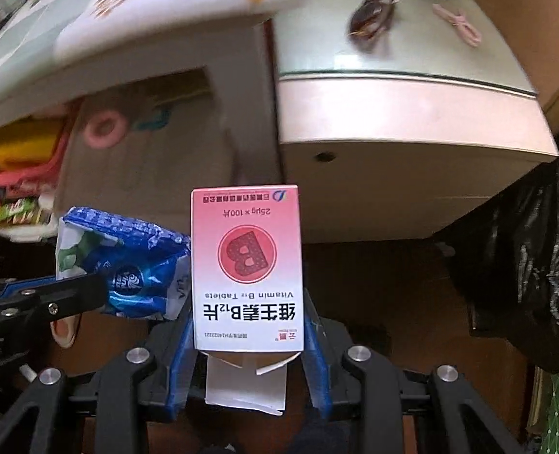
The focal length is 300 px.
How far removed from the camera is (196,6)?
0.496ft

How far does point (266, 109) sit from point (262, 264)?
226 mm

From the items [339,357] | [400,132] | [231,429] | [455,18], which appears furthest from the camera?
[231,429]

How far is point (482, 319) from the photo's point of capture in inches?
27.32

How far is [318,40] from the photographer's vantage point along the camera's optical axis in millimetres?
317

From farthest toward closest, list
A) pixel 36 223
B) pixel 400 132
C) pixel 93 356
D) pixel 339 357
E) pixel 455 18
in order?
1. pixel 93 356
2. pixel 36 223
3. pixel 455 18
4. pixel 400 132
5. pixel 339 357

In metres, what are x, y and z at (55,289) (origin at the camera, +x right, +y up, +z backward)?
(-0.100, -0.029, -0.105)

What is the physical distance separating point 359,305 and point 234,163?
1.918 feet

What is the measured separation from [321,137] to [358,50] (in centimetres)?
13.8

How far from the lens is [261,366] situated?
0.330 feet

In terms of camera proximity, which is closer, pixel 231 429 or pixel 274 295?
pixel 274 295

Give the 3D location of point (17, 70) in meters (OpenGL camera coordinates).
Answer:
(-0.225, 0.141, -0.159)

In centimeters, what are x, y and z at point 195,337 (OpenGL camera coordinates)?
(-2.7, -3.7, -9.1)

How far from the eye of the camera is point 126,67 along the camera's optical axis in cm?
19.7

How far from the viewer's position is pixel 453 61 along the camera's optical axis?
0.993 ft

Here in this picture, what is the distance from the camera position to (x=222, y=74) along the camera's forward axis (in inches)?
8.99

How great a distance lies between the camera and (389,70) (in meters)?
0.30

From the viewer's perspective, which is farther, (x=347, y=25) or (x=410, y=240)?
(x=410, y=240)

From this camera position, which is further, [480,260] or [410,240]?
[410,240]

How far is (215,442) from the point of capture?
26.79 inches

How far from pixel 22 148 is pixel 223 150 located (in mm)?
346

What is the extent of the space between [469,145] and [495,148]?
1.68 inches

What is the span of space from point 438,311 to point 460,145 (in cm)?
64.9
